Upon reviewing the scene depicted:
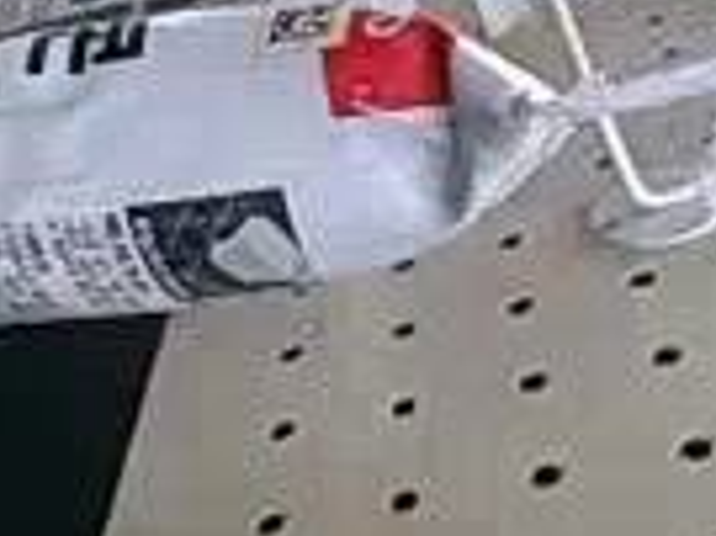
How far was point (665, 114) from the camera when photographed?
13.15 inches

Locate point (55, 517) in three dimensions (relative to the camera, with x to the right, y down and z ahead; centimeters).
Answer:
(-7.0, 5.8, 26.6)

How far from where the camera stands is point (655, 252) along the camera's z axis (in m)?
0.282

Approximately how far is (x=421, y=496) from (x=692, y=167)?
0.125 meters

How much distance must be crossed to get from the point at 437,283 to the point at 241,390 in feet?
0.187

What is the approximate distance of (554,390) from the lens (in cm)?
25.2

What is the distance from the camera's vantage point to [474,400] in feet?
0.845

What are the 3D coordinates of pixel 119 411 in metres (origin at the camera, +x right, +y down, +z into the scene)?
(-0.061, 0.037, 0.294)

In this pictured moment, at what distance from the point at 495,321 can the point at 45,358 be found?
13.1cm

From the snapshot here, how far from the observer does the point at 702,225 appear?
0.283 meters

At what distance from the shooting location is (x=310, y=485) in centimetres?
25.0

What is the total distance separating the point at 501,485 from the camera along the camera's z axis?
0.767ft

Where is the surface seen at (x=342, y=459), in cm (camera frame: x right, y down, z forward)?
(-0.4, 4.2, 25.4)

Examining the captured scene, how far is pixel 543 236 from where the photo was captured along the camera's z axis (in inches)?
11.86

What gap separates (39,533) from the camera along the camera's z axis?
26.3 centimetres
